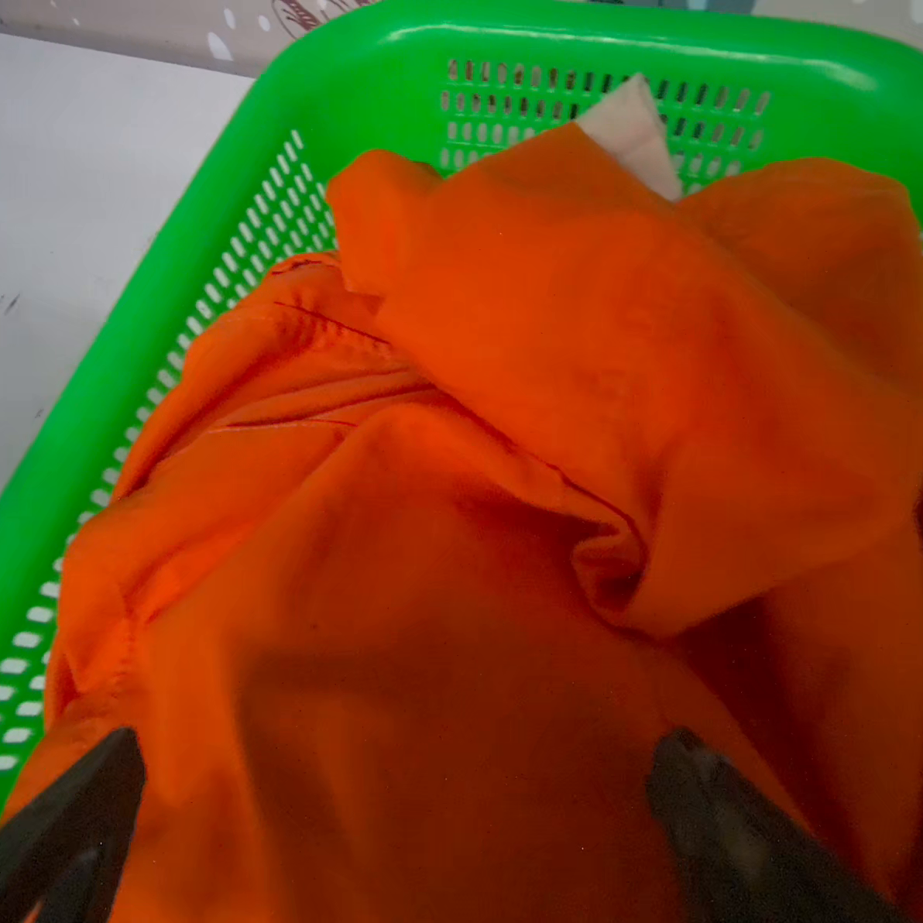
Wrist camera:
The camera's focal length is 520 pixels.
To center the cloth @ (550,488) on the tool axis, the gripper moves 3.9 cm to the right and 2.2 cm up.
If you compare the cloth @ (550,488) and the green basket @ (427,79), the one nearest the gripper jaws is the cloth.
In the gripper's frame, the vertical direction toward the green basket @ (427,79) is up.
